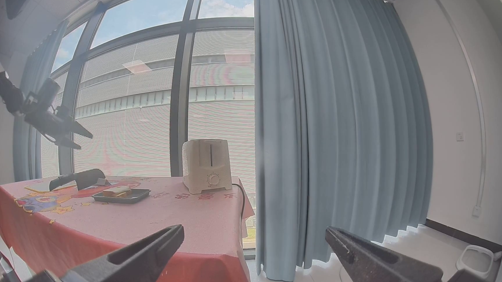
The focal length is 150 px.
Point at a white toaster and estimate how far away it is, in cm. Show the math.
Location: (206, 165)
Edge pixels: (203, 139), (208, 189)
Span in the image = sqrt((208 - 203)**2 + (189 - 139)**2) = 50 px
Actual span ~ 15.3 cm
Distance from the camera = focal length * actual span / span in the image = 150 * 15.3 / 50 = 45.9 cm
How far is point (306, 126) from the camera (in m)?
0.906
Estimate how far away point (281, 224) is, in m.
0.859
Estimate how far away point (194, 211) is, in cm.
30.0
